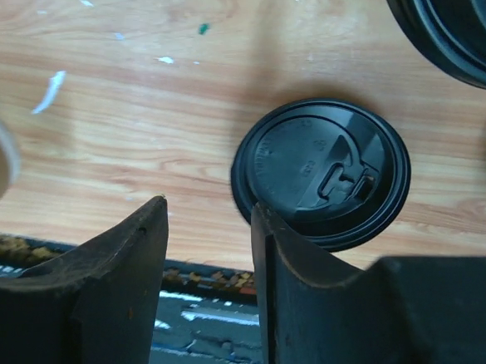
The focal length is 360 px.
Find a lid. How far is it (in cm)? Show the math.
Location: (322, 159)
Endpoints: (243, 142), (404, 200)
Size in the image = sqrt((404 - 243)**2 + (200 - 142)**2) = 171 px
Physical size ~ 9.4 cm
Depth = focal length * physical size / size in the image = 360 * 9.4 / 171 = 19.8 cm
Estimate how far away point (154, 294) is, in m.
0.122
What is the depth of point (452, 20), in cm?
7.7
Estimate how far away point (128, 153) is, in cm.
21.3
